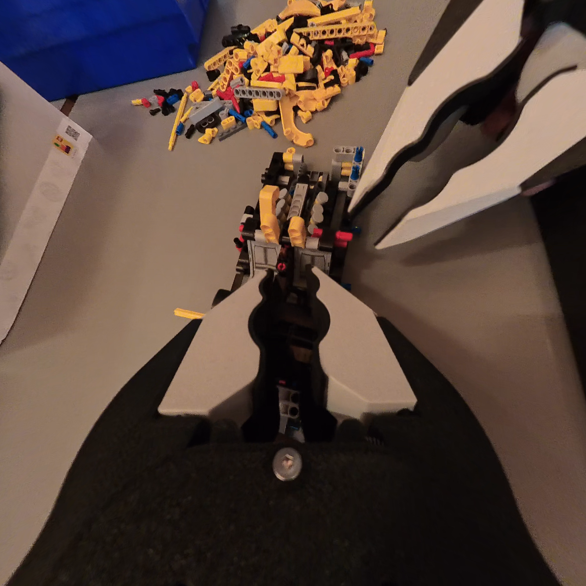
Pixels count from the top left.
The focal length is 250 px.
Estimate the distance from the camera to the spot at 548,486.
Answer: 12.7 cm
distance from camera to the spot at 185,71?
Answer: 31.4 cm
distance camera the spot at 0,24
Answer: 26.5 cm
